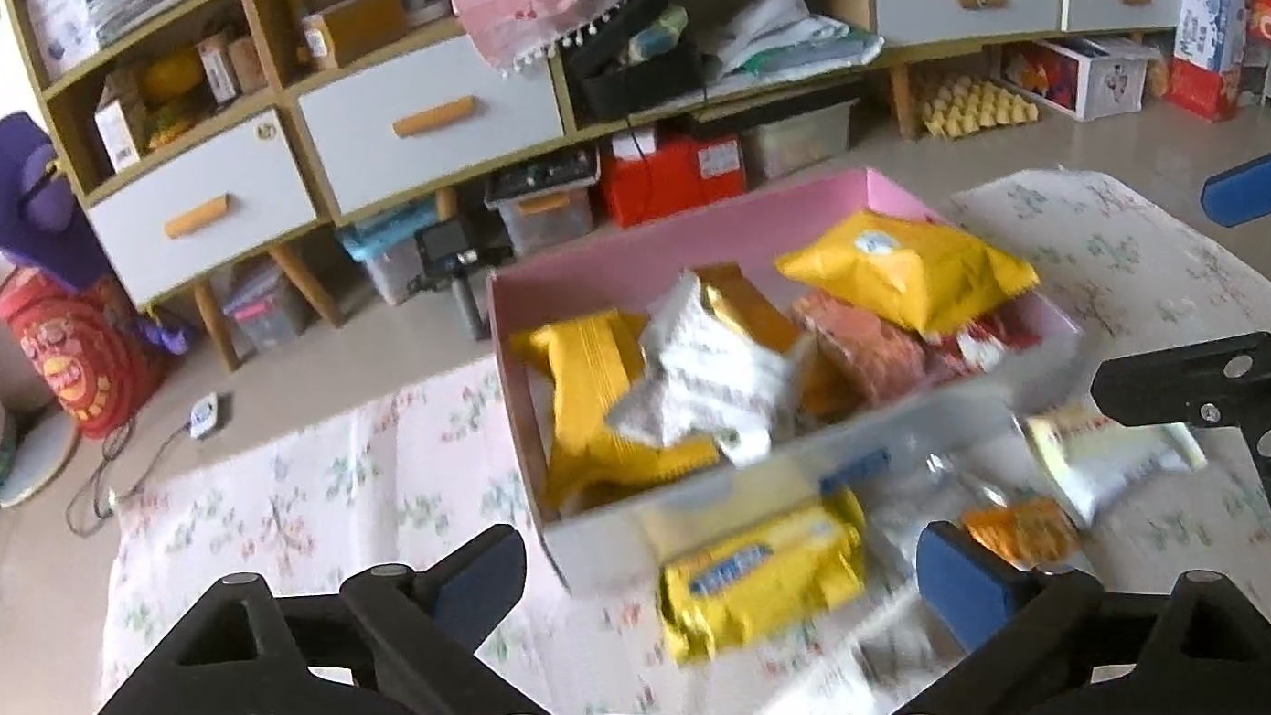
Which of the gold packet near (592, 361) or the yellow packet near (795, 568) survives longer if the picture is cropped downward from its top?
Answer: The yellow packet
The arm must reach the yellow packet near (795, 568), starting from the gold packet near (592, 361); which direction across the image is that, right or left?
Answer: Right
